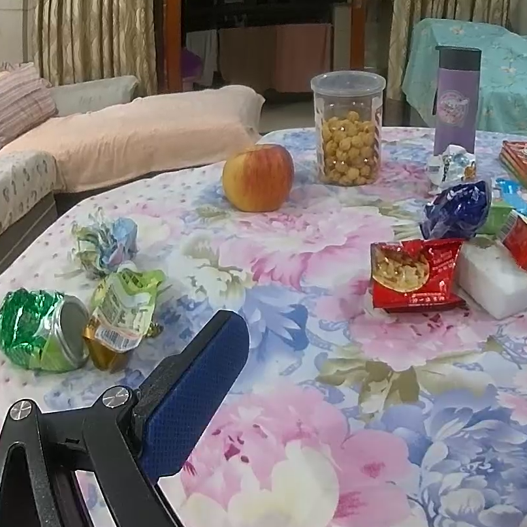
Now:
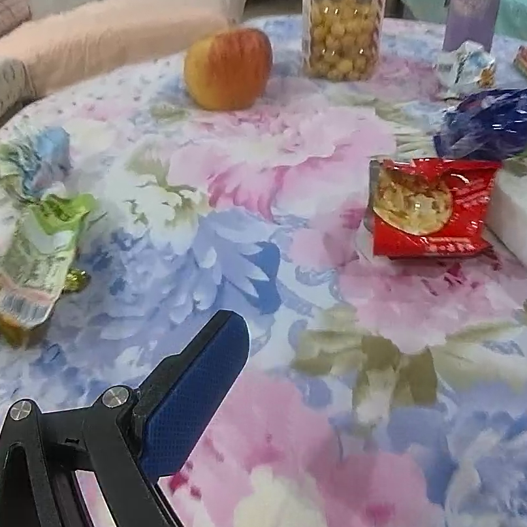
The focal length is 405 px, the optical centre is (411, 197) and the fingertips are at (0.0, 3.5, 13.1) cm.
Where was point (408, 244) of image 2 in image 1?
[397, 299]
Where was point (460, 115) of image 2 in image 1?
[435, 207]
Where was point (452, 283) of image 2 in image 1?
[433, 327]
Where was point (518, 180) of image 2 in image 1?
[483, 251]
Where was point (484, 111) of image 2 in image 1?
[449, 202]
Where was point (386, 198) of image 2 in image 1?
[381, 269]
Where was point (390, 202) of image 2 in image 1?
[384, 271]
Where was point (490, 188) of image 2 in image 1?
[457, 257]
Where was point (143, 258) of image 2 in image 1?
[204, 316]
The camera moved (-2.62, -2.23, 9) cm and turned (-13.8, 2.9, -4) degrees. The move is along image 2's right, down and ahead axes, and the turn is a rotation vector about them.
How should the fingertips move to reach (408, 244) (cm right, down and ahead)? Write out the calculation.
Match in image 1: (397, 299)
Lens distortion: small
Without the rotation = (397, 299) rotated by (13.8, -2.9, 4) degrees = (374, 198)
Disparity in y = 198 - 244 = -46 px
Pixels from centre = 198 - 197 = 1 px
Depth = (focal length * move down - pixels from centre * move ahead) / disparity = (405 * (-2.23) - 1 * 9) / (-46) = (-903.15 - 9) / (-46) = -912.15 / (-46) = 19.8 cm
Right of the camera = (x - centre x) * depth / focal length = (408 - 411) * 19.8 / 405 = -0.1 cm
Down from the camera = (y - centre y) * depth / focal length = (244 - 197) * 19.8 / 405 = 2.3 cm
Offset = (right, down, depth) - fingertips = (-0.1, 2.3, 19.8) - (0.0, 3.5, 13.1) = (-0.1, -1.2, 6.7) cm
Would closing now pinch that exact spot? no
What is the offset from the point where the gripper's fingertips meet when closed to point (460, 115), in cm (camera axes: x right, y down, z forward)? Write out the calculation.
Match in image 1: (435, 207)
Lens distortion: small
Without the rotation = (435, 207) rotated by (13.8, -2.9, 4) degrees = (417, 109)
Disparity in x = 417 - 460 = -43 px
Pixels from centre = 417 - 411 = 6 px
Depth = (focal length * move right - pixels from centre * move ahead) / disparity = (405 * (-2.62) - 6 * 9) / (-43) = (-1061.1 - 54) / (-43) = -1115.1 / (-43) = 25.9 cm
Right of the camera = (x - centre x) * depth / focal length = (460 - 411) * 25.9 / 405 = 3.1 cm
Down from the camera = (y - centre y) * depth / focal length = (115 - 197) * 25.9 / 405 = -5.2 cm
Offset = (right, down, depth) - fingertips = (3.1, -5.2, 25.9) - (0.0, 3.5, 13.1) = (3.1, -8.7, 12.8) cm
Would closing now pinch that exact spot? no
